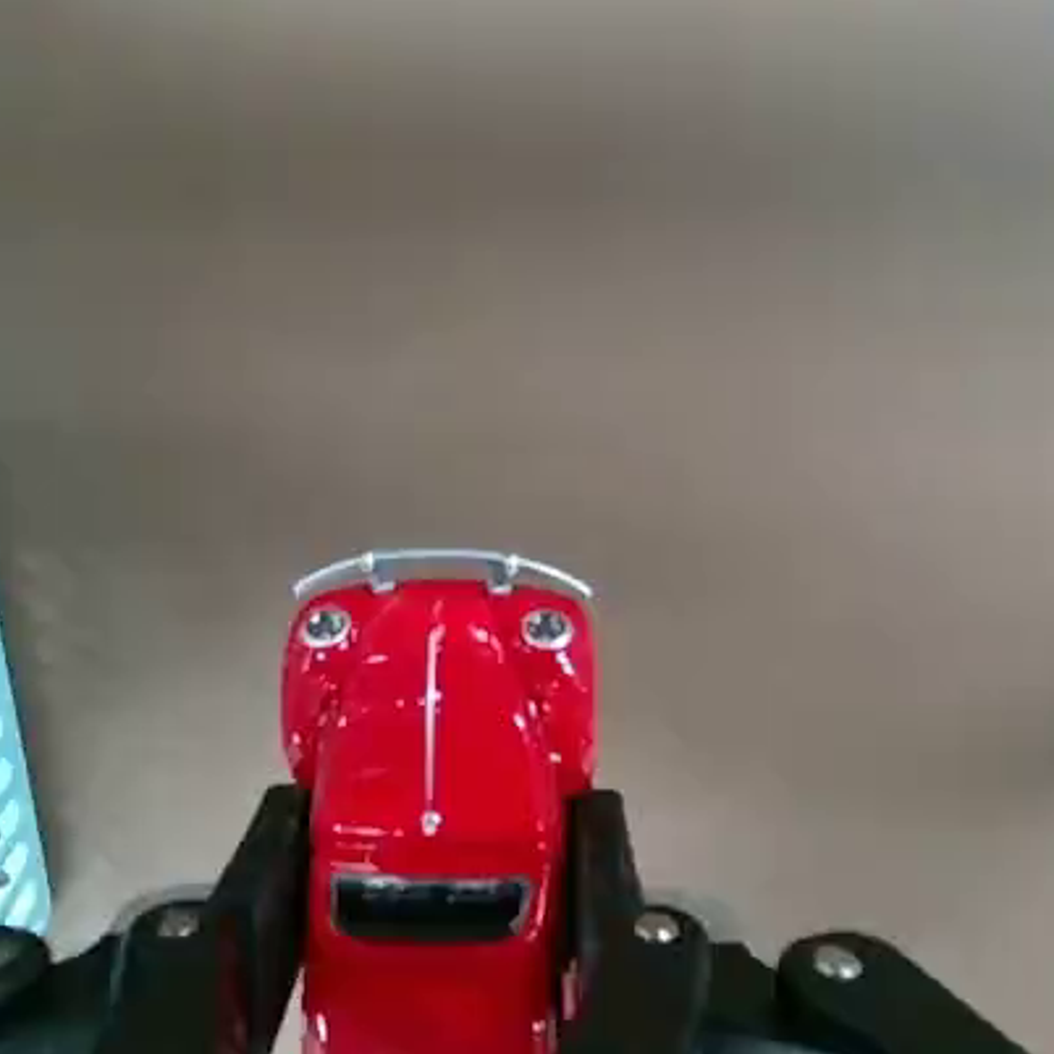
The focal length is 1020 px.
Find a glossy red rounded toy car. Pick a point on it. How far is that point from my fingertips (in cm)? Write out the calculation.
Where the fingertips would meet: pixel (448, 840), depth ≈ 15.6 cm
Glossy red rounded toy car: pixel (433, 916), depth ≈ 12.6 cm
Ahead = object depth − fingertip depth = 12.6 − 15.6 = -3.0 cm
Right of the fingertips ≈ 0.0 cm
Down from the fingertips ≈ 0.0 cm
Total distance = √(ahead² + right² + down²) = √((-3.0)² + 0.0² + 0.0²) = 3.0 cm
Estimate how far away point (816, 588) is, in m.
0.42
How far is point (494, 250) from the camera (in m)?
0.39
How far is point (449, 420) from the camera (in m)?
0.40
